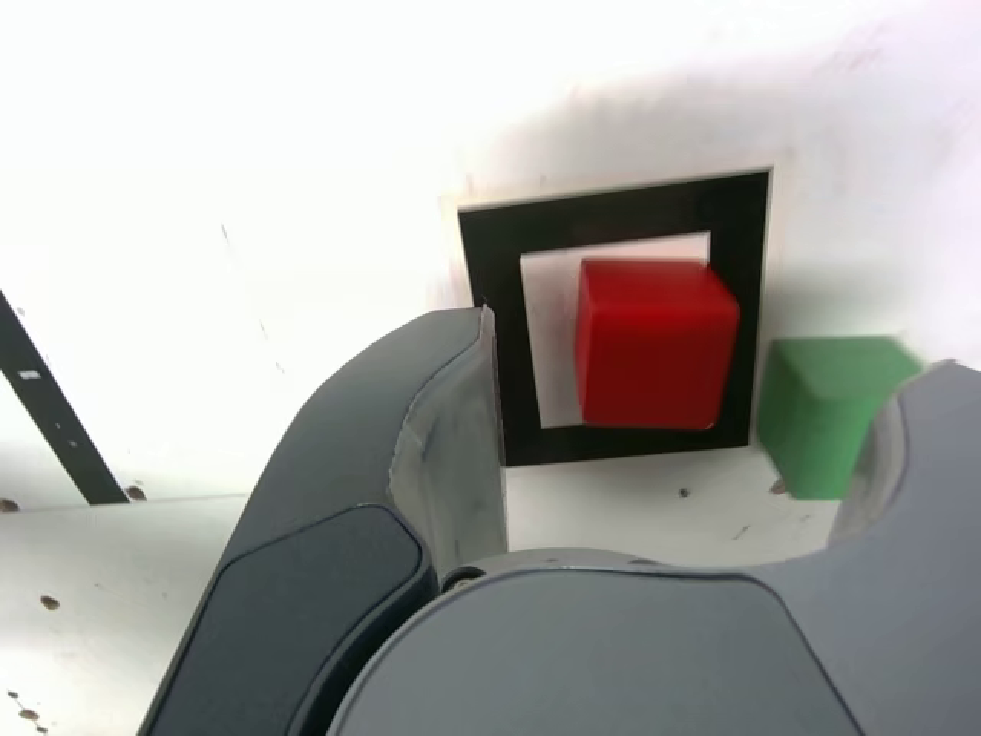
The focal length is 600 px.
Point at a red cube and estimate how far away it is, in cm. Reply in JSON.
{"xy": [652, 342], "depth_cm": 16.9}
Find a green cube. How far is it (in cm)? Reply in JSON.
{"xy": [828, 405], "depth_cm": 17.7}
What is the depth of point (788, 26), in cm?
16.3
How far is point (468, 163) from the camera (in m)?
0.185
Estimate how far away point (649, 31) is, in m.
0.165
